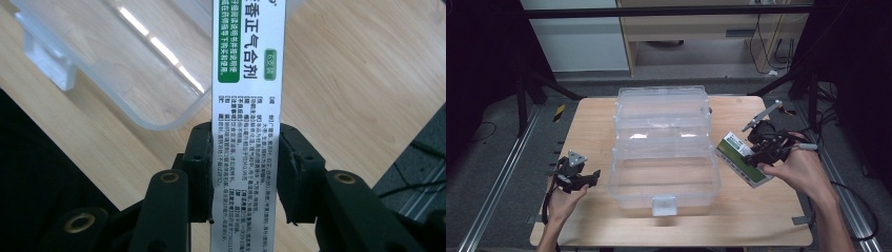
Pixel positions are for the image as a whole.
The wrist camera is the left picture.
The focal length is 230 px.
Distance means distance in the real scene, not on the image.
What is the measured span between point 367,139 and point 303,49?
0.556 feet

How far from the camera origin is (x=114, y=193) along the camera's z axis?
30.6 centimetres

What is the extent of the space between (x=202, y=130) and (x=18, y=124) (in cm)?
40.4

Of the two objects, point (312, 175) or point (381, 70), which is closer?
point (312, 175)

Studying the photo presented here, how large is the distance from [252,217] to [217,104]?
5.2 centimetres

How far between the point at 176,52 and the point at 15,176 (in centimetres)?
30.4

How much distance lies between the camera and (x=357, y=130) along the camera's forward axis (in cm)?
34.8

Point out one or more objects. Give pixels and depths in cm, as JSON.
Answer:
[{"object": "box", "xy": [248, 63], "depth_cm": 9.1}]

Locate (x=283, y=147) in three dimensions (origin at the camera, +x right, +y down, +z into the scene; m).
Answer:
(0.024, 0.008, 0.090)

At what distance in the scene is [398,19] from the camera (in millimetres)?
376

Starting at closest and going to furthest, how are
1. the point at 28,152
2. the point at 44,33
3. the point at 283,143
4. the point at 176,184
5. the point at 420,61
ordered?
the point at 176,184, the point at 283,143, the point at 44,33, the point at 28,152, the point at 420,61

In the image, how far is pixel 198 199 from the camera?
78mm

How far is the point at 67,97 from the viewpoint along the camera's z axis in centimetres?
31.4

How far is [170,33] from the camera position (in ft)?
1.10

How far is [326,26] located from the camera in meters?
0.36

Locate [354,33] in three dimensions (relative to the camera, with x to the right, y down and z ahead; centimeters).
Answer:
(21.3, -15.1, 36.5)

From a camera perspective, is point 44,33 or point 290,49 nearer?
point 44,33

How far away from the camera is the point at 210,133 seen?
0.316ft
